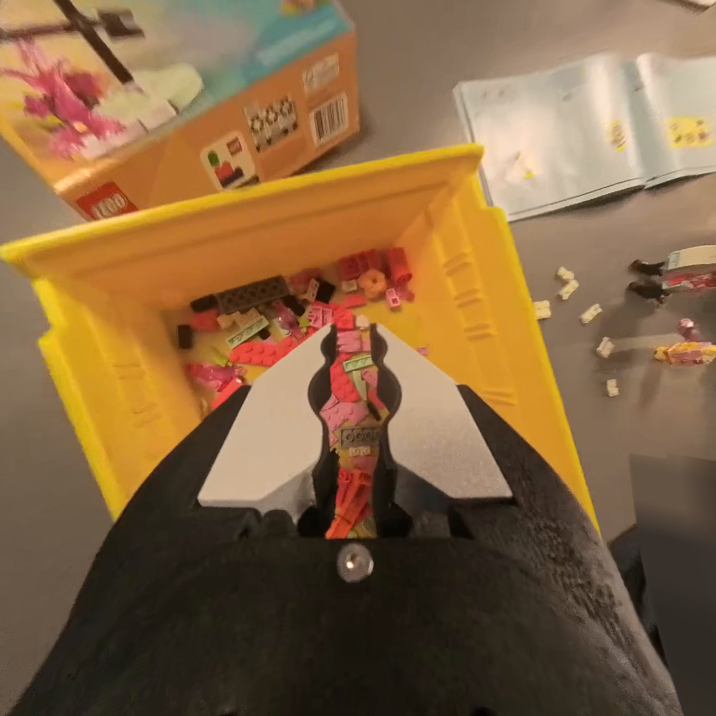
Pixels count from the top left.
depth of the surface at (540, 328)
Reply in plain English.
That's 289 mm.
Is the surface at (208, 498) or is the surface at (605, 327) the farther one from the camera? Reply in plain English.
The surface at (605, 327) sits farther back.
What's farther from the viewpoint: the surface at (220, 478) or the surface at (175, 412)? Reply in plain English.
The farther one is the surface at (175, 412).
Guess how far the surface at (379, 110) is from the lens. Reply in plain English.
About 249 mm from the camera.
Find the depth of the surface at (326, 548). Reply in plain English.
52 mm from the camera.
